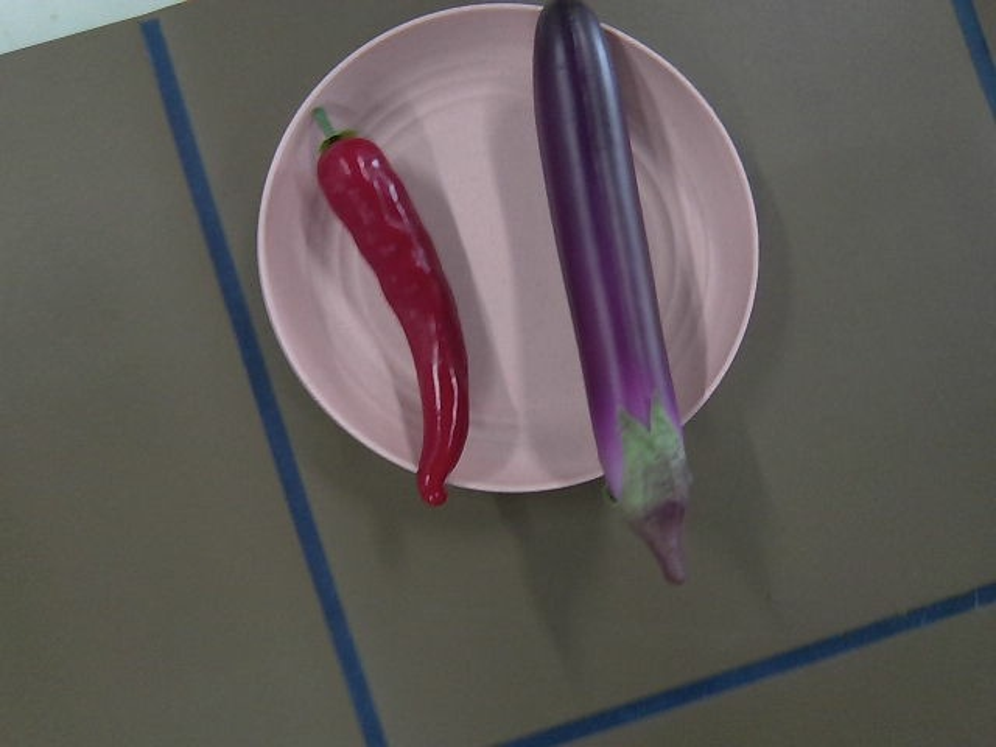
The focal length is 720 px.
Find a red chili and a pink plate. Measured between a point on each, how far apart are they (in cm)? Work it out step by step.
Red chili: pixel (364, 190), depth ≈ 32.6 cm
Pink plate: pixel (438, 89), depth ≈ 34.6 cm
Offset in the image plane ≈ 6.2 cm
Depth offset = 34.6 - 32.6 = 2.0 cm
Distance = √(offset in the image plane² + depth offset²) = √(6.2² + 2.0²) = 6.5 cm
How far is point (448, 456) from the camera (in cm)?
31.9
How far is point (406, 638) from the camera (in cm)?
33.9
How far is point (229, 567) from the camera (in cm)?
33.7
